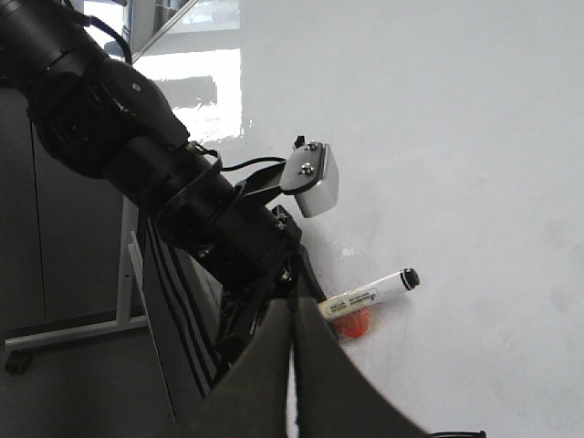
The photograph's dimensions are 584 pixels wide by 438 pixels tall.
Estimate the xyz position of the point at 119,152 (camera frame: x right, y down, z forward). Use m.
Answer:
(-0.108, -0.035, 0.277)

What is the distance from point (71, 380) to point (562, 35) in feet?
4.436

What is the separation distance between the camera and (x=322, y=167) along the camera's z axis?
0.270 meters

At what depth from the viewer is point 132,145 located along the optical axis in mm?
275

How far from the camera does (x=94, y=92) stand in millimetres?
260

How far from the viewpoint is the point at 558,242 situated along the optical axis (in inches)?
12.20

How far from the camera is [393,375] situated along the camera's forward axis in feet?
1.072

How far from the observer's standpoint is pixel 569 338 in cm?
28.1

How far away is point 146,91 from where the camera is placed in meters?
0.281

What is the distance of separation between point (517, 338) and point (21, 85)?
348 millimetres

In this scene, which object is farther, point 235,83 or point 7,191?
point 7,191

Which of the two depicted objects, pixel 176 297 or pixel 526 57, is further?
pixel 176 297

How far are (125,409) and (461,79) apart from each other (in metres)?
1.202

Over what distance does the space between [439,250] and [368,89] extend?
203 millimetres

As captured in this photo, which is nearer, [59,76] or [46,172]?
[59,76]

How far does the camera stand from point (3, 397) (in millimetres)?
1187

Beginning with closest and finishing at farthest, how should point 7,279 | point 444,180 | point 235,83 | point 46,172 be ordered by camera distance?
point 444,180 → point 235,83 → point 46,172 → point 7,279

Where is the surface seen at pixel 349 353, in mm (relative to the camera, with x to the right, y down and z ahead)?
(43, 113, 353)

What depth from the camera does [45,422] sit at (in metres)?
1.167

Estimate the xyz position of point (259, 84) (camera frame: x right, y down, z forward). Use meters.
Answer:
(-0.047, -0.164, 0.585)

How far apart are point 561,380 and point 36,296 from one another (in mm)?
1232

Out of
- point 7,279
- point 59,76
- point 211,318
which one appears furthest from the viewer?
point 7,279

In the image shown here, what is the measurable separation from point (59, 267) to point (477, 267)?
1.088 metres
